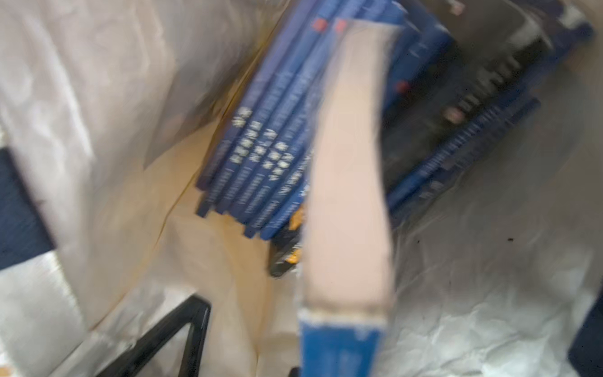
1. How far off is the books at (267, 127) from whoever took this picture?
18.4 centimeters
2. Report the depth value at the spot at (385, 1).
13.9 centimeters
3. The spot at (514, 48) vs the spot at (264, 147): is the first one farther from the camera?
No
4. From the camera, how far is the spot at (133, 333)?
16.4 centimeters
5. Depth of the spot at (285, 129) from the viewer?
18.2 centimeters
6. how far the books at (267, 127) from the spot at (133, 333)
12.9 centimeters
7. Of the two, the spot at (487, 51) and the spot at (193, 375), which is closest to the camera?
The spot at (487, 51)
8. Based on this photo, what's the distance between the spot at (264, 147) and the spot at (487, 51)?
12.4 centimeters
